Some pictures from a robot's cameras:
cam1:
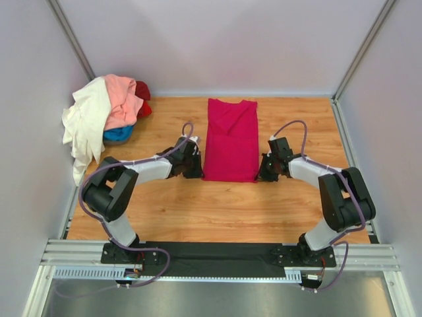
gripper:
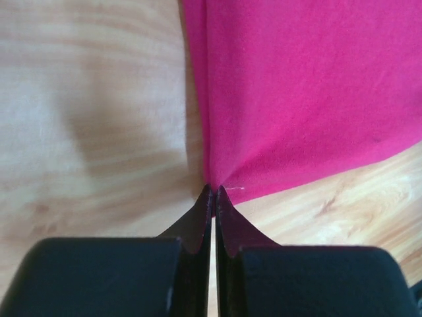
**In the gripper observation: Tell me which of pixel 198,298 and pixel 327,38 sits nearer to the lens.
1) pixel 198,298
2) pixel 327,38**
1) pixel 198,298

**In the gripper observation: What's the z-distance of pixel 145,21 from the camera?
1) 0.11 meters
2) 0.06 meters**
1) 0.11 meters

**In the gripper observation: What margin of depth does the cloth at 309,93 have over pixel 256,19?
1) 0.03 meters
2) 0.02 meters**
1) 0.03 meters

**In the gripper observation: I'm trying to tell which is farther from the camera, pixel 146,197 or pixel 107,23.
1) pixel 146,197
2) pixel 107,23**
1) pixel 146,197

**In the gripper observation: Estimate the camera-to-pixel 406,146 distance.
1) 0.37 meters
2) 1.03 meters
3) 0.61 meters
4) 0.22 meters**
4) 0.22 meters

